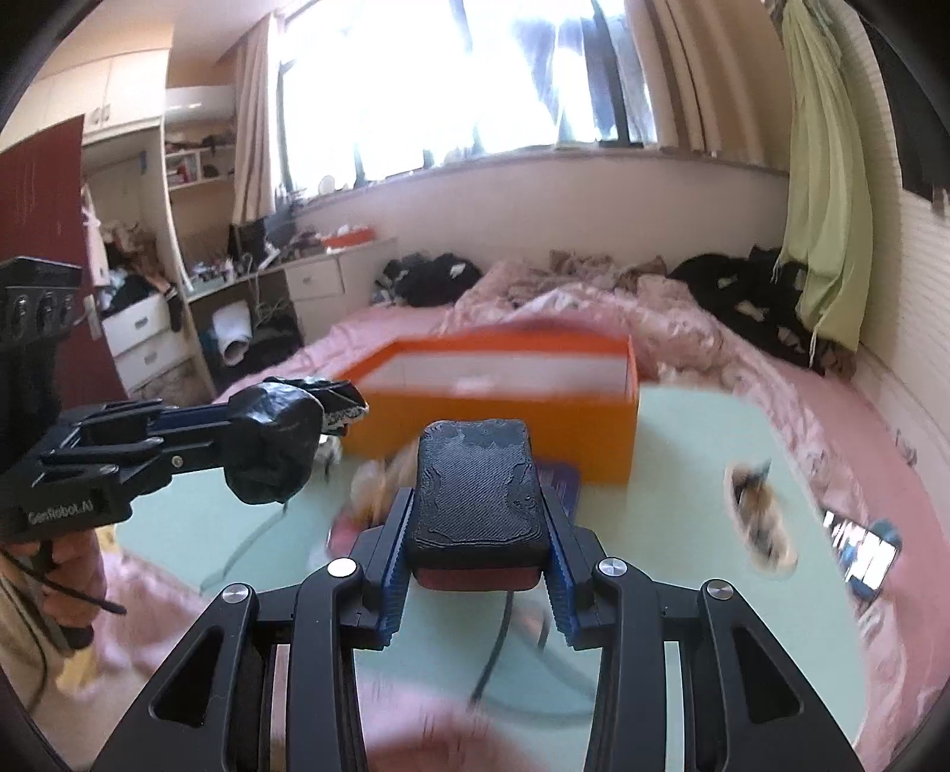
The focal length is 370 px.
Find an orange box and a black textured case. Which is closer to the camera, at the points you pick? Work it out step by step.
Orange box: at (456, 379), depth: about 36.8 cm
Black textured case: at (476, 513), depth: about 9.4 cm
Comparison: 9.4 < 36.8
Answer: black textured case
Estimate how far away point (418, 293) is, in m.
1.489
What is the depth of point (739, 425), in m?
0.260
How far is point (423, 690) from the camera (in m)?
0.119
